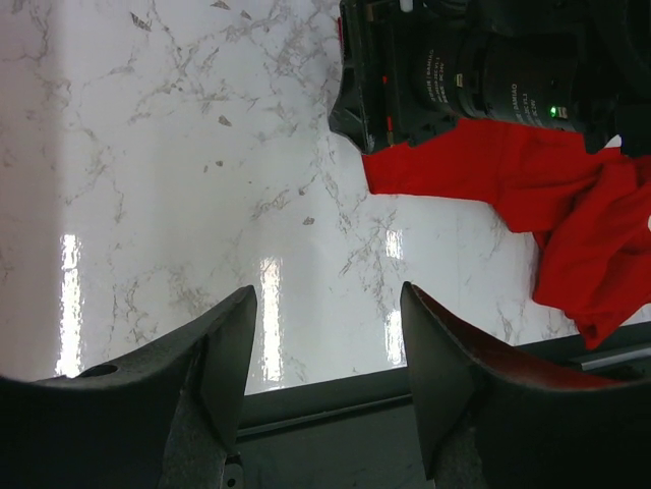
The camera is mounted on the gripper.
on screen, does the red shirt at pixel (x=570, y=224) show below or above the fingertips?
above
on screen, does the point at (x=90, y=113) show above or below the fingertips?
above
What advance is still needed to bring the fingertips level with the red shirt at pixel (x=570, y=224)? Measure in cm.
21.8 cm
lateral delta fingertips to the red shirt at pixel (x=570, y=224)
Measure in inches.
right 10.6 in
